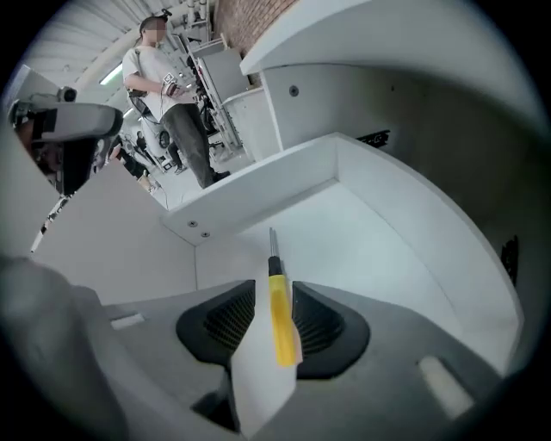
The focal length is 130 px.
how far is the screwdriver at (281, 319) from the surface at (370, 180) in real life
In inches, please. About 7.8 in
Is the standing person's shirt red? No, it's a light, whitish shirt
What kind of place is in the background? An indoor workshop or lab
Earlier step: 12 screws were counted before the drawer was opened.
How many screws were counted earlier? 12 screws
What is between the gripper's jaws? A yellow-handled screwdriver
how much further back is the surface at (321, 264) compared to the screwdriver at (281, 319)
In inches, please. About 1.4 in
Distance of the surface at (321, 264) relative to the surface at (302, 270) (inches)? About 0.9 in
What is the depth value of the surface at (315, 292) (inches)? About 3.2 in
